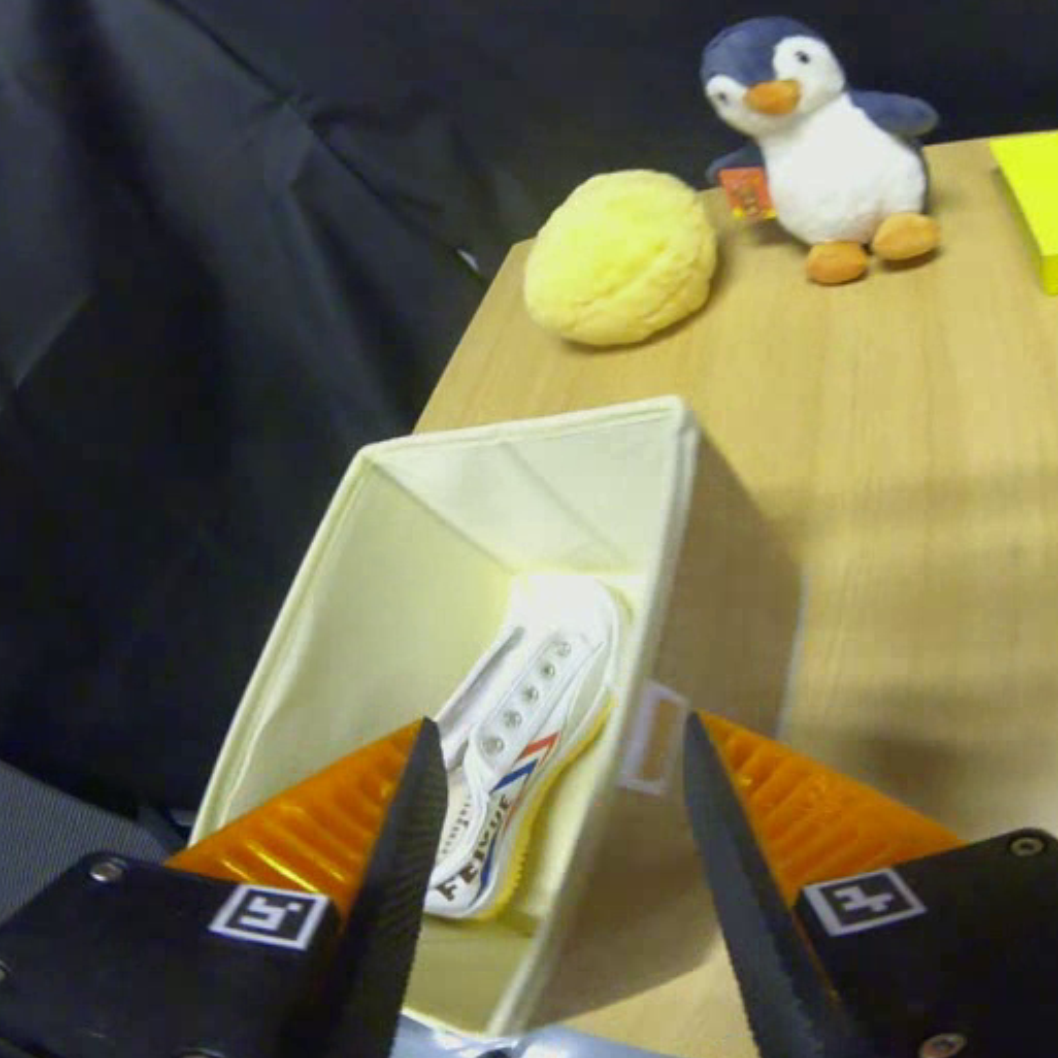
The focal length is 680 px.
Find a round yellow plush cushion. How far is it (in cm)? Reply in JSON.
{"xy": [623, 254], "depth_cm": 46.7}
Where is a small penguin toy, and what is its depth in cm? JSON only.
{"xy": [834, 135], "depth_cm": 39.2}
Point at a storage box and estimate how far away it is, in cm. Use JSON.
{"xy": [597, 491], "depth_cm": 29.2}
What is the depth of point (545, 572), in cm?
38.6
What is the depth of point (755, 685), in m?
0.260
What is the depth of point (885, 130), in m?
0.381
